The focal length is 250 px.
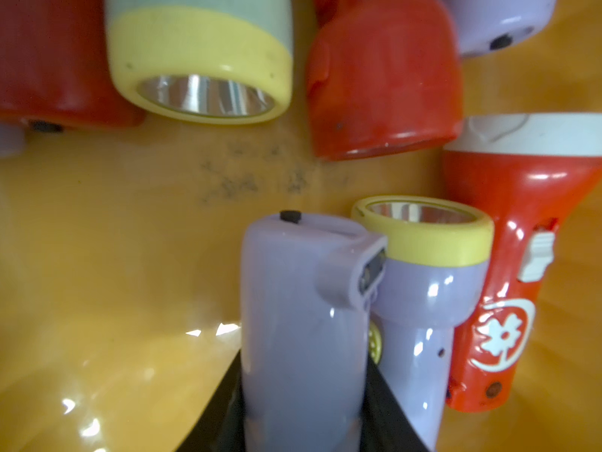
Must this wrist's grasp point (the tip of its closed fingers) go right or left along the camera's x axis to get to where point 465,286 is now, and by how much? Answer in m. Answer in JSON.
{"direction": "right", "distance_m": 0.048}

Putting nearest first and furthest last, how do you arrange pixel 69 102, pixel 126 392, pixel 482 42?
pixel 69 102 < pixel 482 42 < pixel 126 392

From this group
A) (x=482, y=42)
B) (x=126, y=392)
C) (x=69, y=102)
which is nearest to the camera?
(x=69, y=102)

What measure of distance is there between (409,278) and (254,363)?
0.166 ft

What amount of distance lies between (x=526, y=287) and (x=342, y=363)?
86mm

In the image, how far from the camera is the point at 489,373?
0.107 meters

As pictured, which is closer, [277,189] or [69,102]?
[69,102]

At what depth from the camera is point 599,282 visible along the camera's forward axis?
0.315ft

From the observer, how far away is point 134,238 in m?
0.100

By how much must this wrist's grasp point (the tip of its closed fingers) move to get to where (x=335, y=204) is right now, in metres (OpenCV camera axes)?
(0.012, -0.057, 0.012)

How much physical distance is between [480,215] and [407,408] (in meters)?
0.069

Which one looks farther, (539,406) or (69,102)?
(539,406)

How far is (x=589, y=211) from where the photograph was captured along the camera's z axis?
3.69 inches

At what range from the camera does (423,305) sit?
0.257 ft

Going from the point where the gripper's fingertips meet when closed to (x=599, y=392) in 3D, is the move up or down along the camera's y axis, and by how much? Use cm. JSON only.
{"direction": "down", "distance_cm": 1.7}

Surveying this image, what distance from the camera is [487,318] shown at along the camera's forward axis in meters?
0.099

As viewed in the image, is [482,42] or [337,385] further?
[482,42]

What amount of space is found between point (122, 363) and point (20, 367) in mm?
30

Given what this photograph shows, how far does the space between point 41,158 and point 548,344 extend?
0.733 feet

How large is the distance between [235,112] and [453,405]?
147mm

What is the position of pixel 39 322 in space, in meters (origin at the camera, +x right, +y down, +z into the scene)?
(-0.098, 0.034, 0.099)

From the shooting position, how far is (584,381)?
0.355 ft

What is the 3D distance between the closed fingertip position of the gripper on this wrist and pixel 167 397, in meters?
0.068

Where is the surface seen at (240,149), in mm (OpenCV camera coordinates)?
(-23, -28, 99)

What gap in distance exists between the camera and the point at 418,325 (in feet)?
0.269

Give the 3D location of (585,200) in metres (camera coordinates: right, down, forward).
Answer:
(0.110, -0.009, 0.094)

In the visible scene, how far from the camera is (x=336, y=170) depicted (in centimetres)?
10.5
